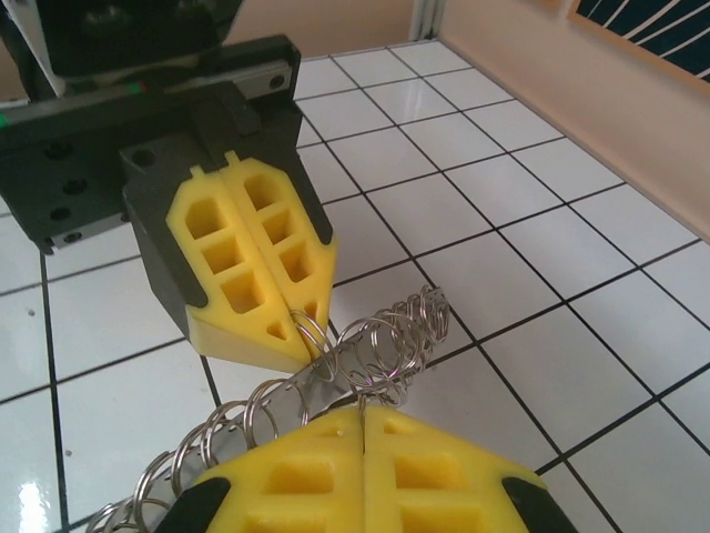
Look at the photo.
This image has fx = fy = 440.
farther of the surface at (519, 375) and the surface at (185, 101): The surface at (519, 375).
farther of the surface at (201, 150) and the surface at (445, 400): The surface at (445, 400).
farther of the surface at (31, 235) and the surface at (30, 149): The surface at (31, 235).
distance from camera to the surface at (91, 54): 0.109 m.
